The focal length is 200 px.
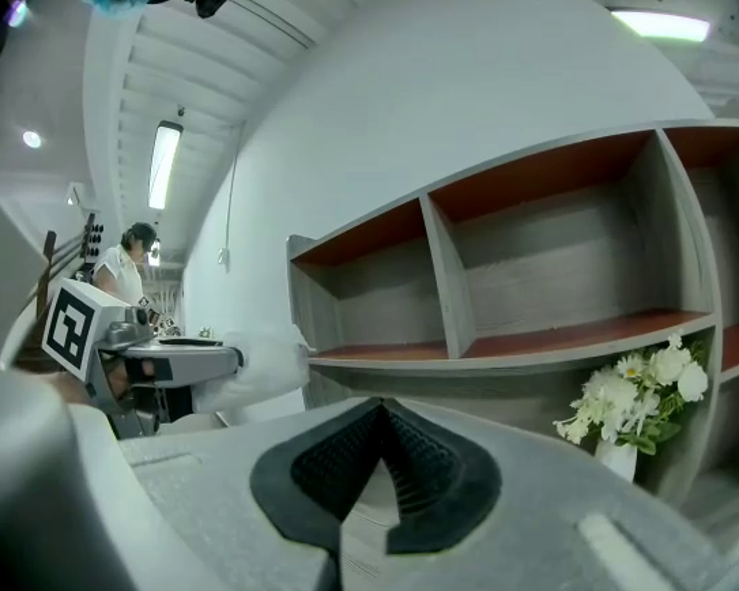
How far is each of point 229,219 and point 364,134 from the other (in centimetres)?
111.9

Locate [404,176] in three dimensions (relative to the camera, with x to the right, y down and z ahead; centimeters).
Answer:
(7.2, -25.5, 40.1)

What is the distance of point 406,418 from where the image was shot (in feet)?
0.27

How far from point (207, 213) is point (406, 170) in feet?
7.00

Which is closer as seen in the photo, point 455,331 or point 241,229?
point 455,331

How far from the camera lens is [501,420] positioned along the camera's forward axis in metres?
0.27

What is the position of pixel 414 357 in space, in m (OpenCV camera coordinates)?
(0.059, 0.083, 0.263)

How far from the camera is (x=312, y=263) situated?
1.508 feet

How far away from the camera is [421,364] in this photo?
23.6 cm

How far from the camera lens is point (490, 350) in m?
0.21

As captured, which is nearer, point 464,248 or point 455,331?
point 455,331

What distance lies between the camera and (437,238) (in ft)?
0.75

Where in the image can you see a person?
(132, 260)

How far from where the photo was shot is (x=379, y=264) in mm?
436

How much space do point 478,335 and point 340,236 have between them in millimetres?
281

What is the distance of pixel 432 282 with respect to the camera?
0.36 metres

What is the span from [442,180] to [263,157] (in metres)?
1.10

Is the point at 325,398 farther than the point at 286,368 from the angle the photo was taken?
Yes
